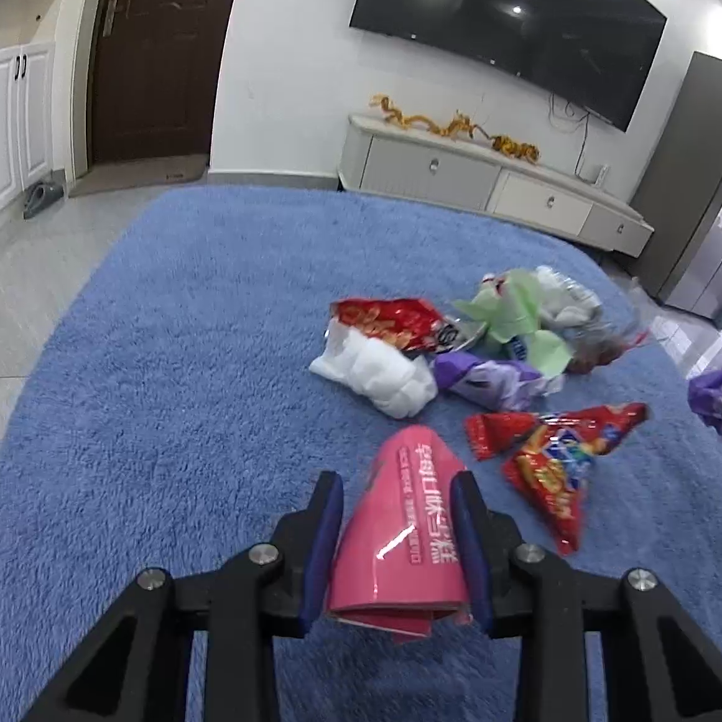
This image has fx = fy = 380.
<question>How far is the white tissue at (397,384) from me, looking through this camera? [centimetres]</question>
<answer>20.1cm.</answer>
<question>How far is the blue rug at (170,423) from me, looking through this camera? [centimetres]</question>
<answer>17.4cm.</answer>
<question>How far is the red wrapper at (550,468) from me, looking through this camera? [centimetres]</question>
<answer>18.0cm.</answer>
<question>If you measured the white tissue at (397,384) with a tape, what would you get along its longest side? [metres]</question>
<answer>0.065m.</answer>
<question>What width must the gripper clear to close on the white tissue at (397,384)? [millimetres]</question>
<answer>30mm.</answer>
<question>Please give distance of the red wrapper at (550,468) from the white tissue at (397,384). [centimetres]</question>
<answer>9.1cm.</answer>
